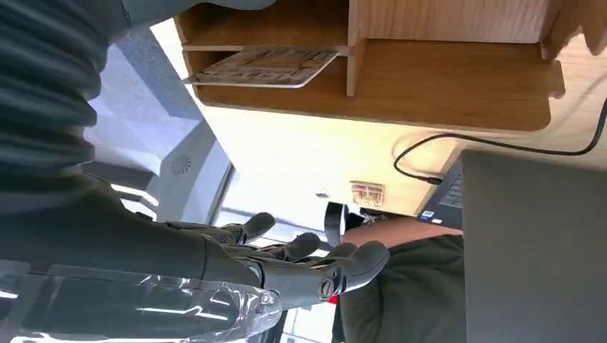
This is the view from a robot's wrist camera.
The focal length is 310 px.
How far from the camera would you say the card @ (265, 68) is?
5.2 inches

Along the viewing direction, how far away is the point at (434, 286)?
32.8 inches

Compute the depth of the point at (269, 163) in camera coordinates.
21.9 inches

